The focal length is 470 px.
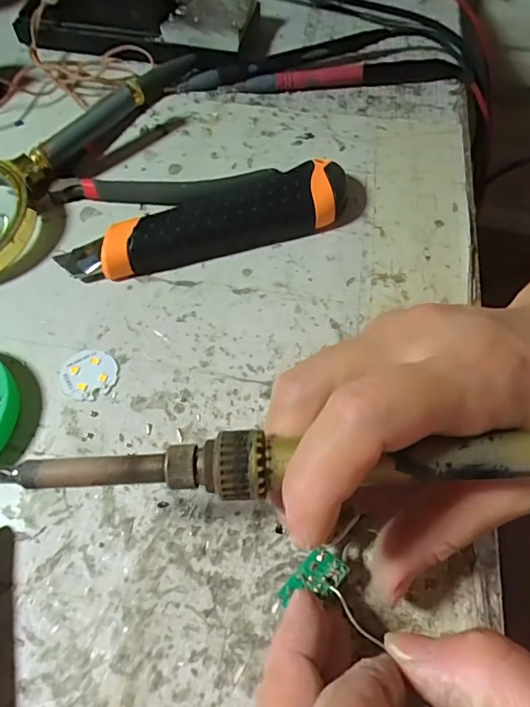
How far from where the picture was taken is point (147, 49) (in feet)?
1.03

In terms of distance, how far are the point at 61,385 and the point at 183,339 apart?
0.185 ft

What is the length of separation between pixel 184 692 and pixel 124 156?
26.8cm

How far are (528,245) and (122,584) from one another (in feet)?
2.29

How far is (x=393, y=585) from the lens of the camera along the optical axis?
0.15 m

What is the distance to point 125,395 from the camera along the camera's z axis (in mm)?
205

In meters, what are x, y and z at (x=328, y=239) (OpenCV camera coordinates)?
(0.033, -0.060, 0.249)

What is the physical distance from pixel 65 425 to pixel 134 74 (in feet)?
0.83

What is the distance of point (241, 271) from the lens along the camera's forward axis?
0.784 feet

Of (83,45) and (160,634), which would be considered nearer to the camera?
(160,634)

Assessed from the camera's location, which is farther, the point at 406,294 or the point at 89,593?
the point at 406,294

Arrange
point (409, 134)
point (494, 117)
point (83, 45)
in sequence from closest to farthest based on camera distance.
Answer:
point (409, 134), point (83, 45), point (494, 117)

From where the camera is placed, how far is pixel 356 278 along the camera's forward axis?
0.24 meters

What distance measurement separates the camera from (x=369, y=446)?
0.371ft

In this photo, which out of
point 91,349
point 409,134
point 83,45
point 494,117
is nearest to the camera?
point 91,349

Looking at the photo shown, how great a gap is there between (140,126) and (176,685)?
28.9cm

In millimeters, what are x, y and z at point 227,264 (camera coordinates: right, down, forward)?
(-19, -45, 240)

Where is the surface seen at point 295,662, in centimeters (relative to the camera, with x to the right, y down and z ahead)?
(0.8, 8.3, 12.6)

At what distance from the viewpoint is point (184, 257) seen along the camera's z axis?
23.5 centimetres

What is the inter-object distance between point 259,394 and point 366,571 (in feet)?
0.26

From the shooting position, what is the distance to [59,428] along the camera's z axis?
19.7cm

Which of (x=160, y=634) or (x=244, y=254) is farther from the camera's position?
(x=244, y=254)

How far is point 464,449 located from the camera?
5.10 inches
